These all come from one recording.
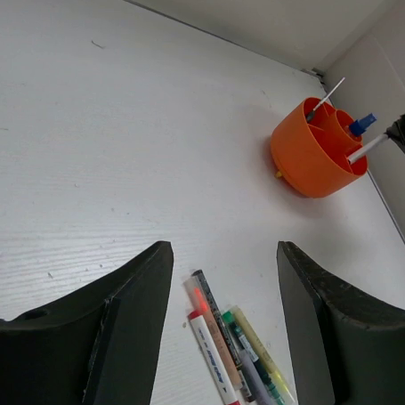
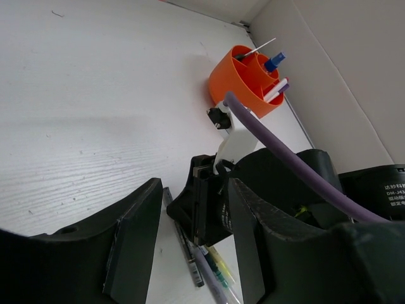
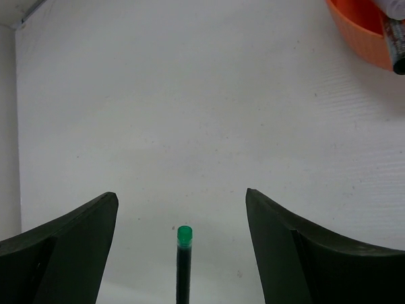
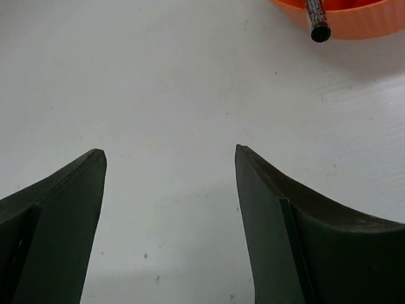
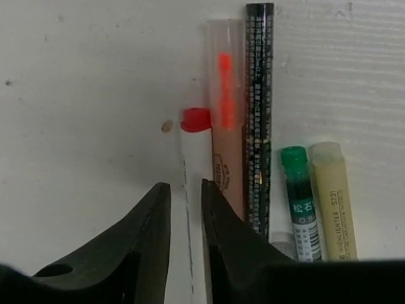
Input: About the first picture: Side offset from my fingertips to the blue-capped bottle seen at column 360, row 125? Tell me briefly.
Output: For the blue-capped bottle seen at column 360, row 125: 18.6 centimeters right.
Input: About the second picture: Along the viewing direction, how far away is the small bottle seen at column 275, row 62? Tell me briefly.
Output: I'd say 46.2 centimeters.
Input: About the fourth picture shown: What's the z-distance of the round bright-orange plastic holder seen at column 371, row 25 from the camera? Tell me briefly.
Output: Roughly 21.4 centimeters from the viewpoint.
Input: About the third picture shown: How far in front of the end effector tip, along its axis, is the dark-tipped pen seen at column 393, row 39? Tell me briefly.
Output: It's 5.0 centimeters.
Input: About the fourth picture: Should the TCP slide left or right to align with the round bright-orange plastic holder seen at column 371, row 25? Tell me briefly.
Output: My answer: right.
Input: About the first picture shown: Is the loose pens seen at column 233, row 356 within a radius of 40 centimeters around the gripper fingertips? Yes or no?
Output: Yes.
